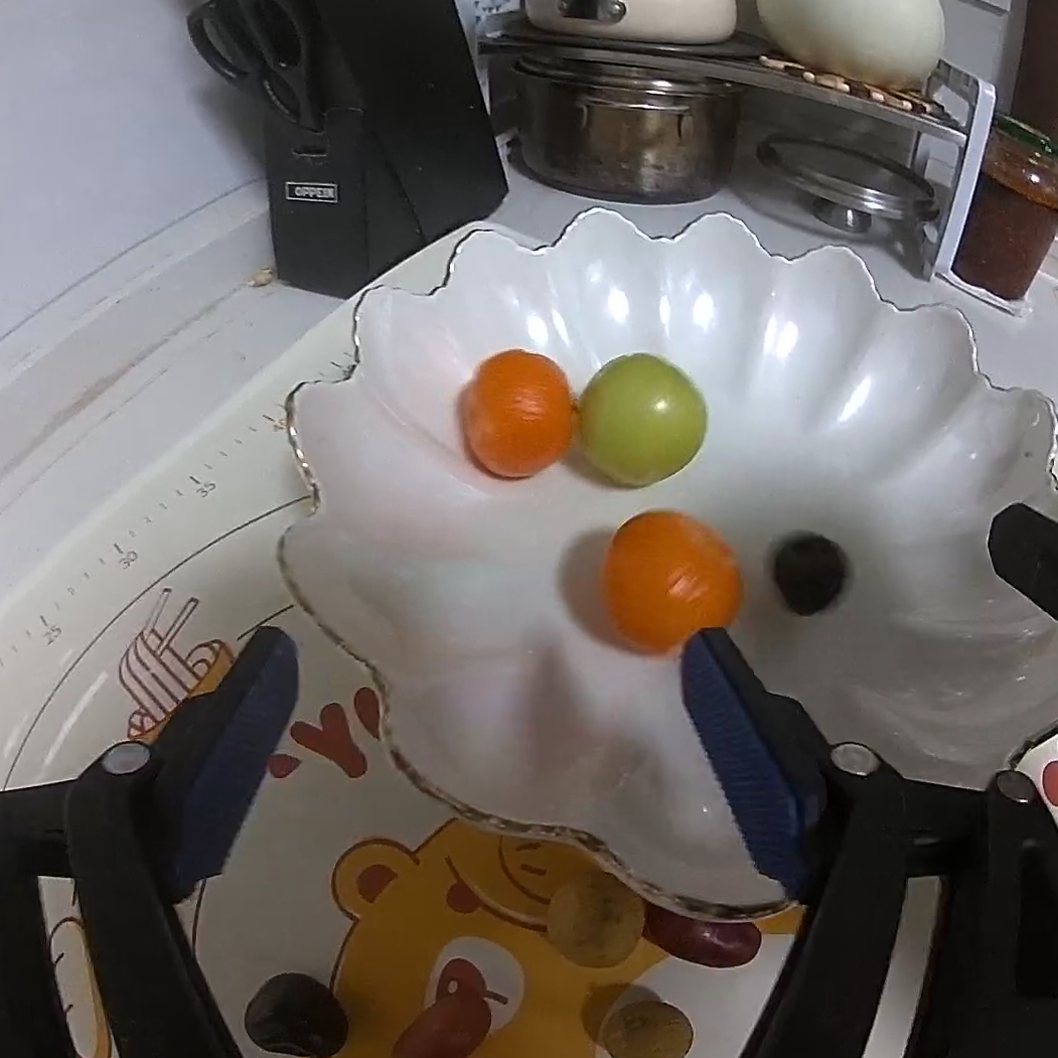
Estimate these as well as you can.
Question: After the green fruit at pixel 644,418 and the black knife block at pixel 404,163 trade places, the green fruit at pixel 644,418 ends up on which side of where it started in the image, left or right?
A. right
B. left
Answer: B

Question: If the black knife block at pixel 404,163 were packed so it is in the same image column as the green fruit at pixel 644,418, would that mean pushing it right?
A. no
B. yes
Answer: B

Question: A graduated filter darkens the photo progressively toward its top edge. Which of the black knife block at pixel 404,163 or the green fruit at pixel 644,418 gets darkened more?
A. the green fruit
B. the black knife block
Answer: B

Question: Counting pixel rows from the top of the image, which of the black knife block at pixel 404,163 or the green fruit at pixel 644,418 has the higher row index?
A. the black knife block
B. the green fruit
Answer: B

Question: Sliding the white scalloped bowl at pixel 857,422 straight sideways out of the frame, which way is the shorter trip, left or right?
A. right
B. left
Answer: A

